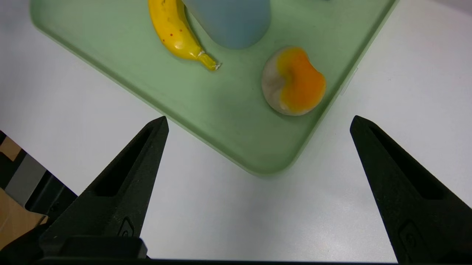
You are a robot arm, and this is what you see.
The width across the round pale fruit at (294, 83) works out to 5.2 centimeters.
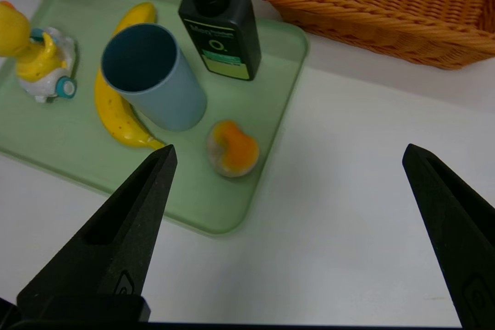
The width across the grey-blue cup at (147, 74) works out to 6.4 centimeters.
